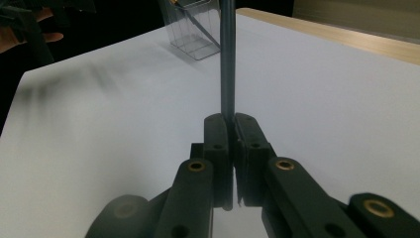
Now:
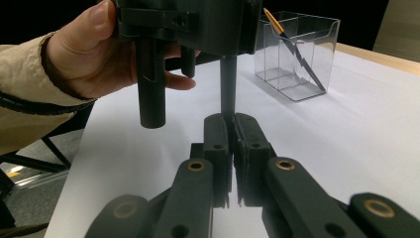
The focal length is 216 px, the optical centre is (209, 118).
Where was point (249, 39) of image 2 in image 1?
moved
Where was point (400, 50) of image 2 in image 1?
[317, 10]
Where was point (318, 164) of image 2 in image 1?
[205, 102]
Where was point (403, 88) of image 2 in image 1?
[278, 40]
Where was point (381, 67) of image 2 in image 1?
[270, 25]
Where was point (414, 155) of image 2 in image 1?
[268, 85]
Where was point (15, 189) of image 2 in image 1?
out of view
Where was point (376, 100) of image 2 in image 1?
[258, 51]
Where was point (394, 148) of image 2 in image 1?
[258, 82]
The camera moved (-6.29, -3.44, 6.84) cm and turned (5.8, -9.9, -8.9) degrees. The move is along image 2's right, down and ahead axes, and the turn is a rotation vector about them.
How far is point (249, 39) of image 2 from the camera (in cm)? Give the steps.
In image 1: it moved, so can't triangulate
Depth ≈ 9.1 cm
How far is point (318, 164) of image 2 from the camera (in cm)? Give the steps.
In image 1: (205, 102)
Lens distortion: small
Without the rotation = (205, 102) rotated by (-5.8, 9.9, 8.9) degrees = (243, 126)
Disparity in x = 243 - 318 = -75 px
Pixels from centre = 243 - 209 = 34 px
Depth = (focal length · move right - pixels from centre · move ahead) / disparity = (216 · (-6.29) - 34 · 6.84) / (-75) = (-1358.64 - 232.56) / (-75) = -1591.2 / (-75) = 21.2 cm
